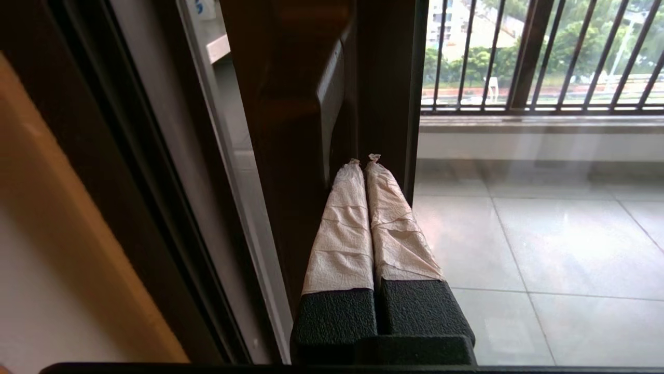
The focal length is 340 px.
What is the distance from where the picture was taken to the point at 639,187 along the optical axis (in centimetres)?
174.9

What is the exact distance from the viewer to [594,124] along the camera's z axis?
177.3cm

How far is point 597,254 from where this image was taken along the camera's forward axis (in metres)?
1.444

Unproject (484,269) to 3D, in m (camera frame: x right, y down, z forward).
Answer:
(0.634, 0.327, 1.410)

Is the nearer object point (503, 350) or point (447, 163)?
point (503, 350)

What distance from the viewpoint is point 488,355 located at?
1.130m

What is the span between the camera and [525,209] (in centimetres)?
168.8

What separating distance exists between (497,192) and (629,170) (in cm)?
74.8

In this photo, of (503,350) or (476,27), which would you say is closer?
(503,350)

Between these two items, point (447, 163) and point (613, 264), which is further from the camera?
point (447, 163)

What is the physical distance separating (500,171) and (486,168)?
0.262 feet

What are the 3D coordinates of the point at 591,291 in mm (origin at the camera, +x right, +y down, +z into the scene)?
(1002, 389, 1302)

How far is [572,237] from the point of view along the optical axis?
1527 millimetres

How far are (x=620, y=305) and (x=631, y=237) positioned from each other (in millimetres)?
435

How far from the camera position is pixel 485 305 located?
1273 mm

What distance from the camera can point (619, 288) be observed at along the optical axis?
1.309 m

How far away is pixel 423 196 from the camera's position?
180.9 cm

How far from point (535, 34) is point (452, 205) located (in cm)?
92.5

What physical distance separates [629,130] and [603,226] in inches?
21.48

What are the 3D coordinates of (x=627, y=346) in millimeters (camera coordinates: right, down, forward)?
(986, 521, 1126)

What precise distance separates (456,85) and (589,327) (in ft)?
4.140
